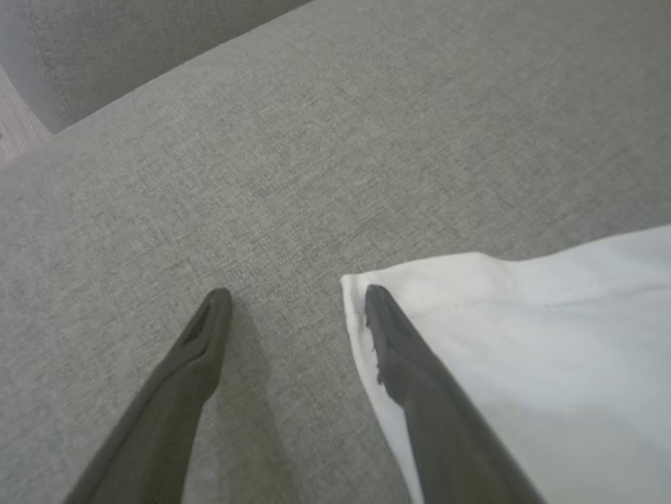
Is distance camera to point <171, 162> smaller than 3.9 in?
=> Nope.
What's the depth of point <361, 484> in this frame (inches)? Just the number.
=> 3.9
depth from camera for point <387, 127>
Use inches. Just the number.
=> 5.3
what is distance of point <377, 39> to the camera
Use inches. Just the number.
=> 5.9
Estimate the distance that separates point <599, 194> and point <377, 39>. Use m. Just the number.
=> 0.106
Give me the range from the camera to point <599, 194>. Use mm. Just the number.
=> 129
